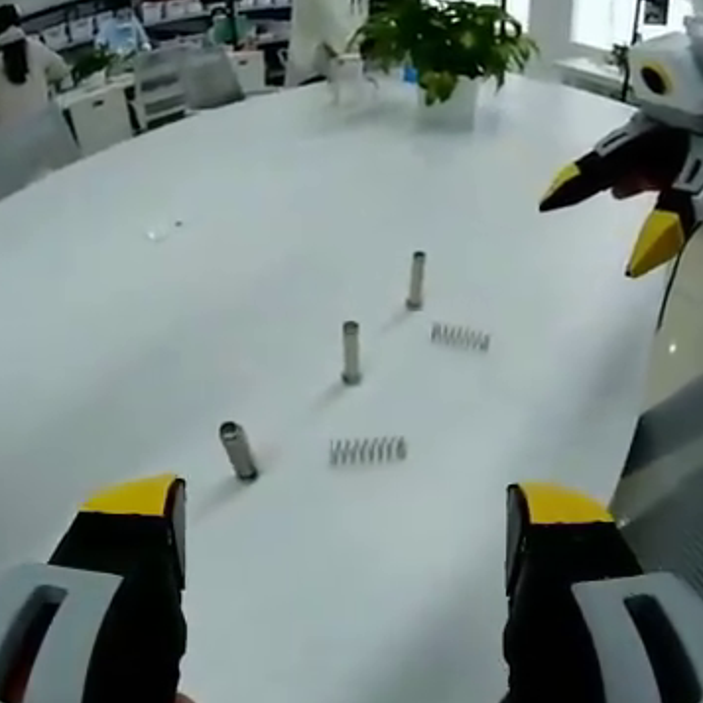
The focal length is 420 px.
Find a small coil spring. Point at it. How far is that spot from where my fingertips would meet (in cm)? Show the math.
Where the fingertips would meet: at (365, 491), depth ≈ 11.6 cm
Small coil spring: at (345, 449), depth ≈ 28.0 cm
Ahead = object depth − fingertip depth = 28.0 − 11.6 = 16.4 cm
Right of the fingertips ≈ -0.9 cm
Down from the fingertips ≈ 5.0 cm
Total distance = √(ahead² + right² + down²) = √(16.4² + (-0.9)² + 5.0²) = 17.2 cm
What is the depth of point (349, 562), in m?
0.216
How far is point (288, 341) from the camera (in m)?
0.366
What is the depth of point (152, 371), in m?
0.338
